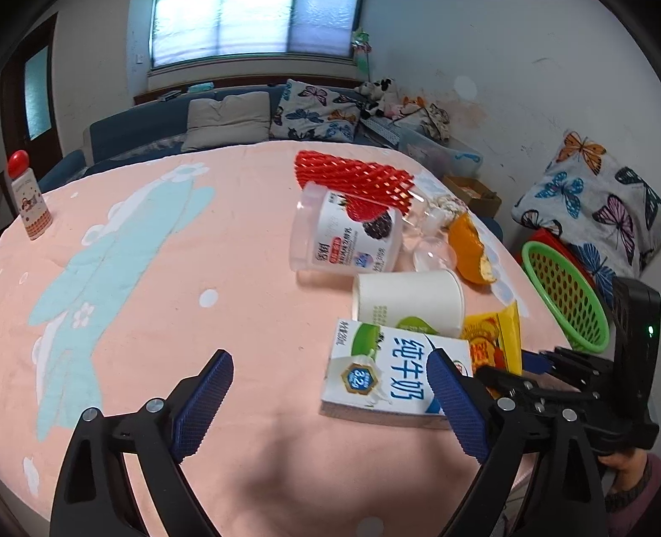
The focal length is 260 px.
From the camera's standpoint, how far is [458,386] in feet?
0.27

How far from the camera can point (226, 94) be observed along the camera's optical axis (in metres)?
1.45

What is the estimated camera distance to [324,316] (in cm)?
23.5

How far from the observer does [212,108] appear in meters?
1.40

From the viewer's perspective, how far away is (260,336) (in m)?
0.21

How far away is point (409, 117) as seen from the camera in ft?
4.66

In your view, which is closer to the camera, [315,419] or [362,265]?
[315,419]

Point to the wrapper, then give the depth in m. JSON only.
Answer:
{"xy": [493, 344], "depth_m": 0.166}

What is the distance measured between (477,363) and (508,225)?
1199 millimetres

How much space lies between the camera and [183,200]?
35.8 cm

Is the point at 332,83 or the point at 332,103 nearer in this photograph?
the point at 332,103

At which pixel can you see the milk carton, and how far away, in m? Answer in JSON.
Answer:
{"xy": [392, 374], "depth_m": 0.157}

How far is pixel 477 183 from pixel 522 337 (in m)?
1.23

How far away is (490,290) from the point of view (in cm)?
29.2

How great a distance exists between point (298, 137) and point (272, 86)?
1.784 ft

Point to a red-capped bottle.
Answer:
(28, 197)

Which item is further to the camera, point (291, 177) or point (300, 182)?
point (291, 177)

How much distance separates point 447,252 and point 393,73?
6.736 ft

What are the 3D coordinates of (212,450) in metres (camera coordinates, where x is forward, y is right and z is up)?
(0.136, -0.084, -0.128)

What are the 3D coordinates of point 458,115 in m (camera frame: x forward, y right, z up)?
(1.196, 0.746, 0.906)
